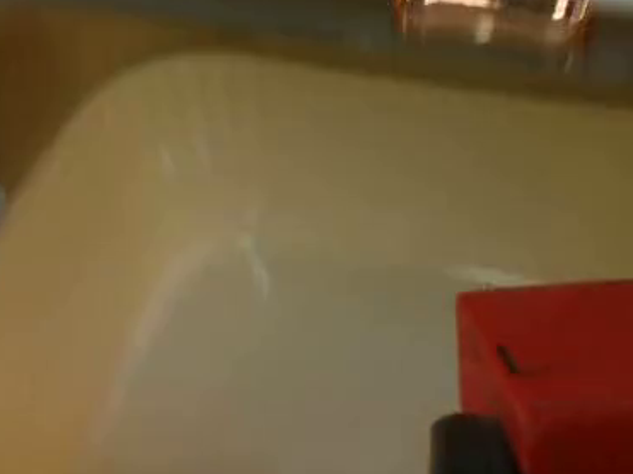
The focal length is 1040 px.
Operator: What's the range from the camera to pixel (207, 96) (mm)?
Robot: 439 millimetres
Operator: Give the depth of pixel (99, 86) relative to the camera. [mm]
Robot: 402 millimetres
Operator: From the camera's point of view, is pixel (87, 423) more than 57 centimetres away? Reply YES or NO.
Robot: NO
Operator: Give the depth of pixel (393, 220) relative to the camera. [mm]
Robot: 472 millimetres
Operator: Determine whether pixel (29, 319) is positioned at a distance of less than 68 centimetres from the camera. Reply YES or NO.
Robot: YES
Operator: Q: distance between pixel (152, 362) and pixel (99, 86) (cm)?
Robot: 12.6 centimetres
